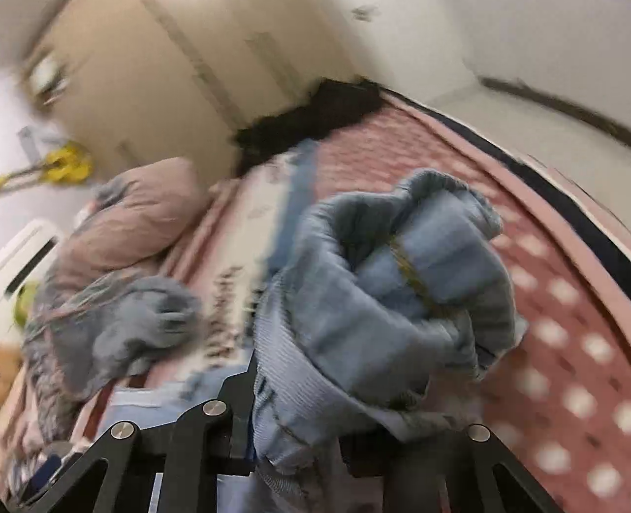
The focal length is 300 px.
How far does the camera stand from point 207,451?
0.059 meters

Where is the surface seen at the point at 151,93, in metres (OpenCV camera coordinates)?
(-1.128, -1.178, 1.687)

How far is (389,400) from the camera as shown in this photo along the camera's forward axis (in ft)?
0.207

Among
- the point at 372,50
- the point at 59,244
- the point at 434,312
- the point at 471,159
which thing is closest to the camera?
the point at 434,312

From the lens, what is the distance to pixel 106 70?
4.968ft

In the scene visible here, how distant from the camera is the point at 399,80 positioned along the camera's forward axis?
7.296 ft

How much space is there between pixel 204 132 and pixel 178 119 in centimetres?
22.0

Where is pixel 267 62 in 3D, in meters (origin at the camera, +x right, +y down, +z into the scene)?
(-0.289, -1.255, 1.651)

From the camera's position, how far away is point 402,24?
1.898 m

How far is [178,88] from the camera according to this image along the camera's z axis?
1.693 metres

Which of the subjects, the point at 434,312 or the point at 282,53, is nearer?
the point at 434,312

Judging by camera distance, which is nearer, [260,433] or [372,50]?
[260,433]

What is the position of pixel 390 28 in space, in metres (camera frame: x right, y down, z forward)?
(0.648, -1.886, 1.932)

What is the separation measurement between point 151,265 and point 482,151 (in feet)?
3.057

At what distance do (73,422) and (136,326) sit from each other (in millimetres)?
383

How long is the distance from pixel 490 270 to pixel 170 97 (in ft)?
7.404

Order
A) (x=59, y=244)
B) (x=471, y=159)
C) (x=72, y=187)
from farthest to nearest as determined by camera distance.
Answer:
(x=72, y=187), (x=59, y=244), (x=471, y=159)

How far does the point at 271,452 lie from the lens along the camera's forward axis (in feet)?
0.217

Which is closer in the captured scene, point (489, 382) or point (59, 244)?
point (489, 382)

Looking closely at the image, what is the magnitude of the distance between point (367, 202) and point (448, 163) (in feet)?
1.369

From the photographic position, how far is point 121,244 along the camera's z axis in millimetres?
762

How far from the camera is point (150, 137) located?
74.13 inches

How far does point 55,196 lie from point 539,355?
258.4cm
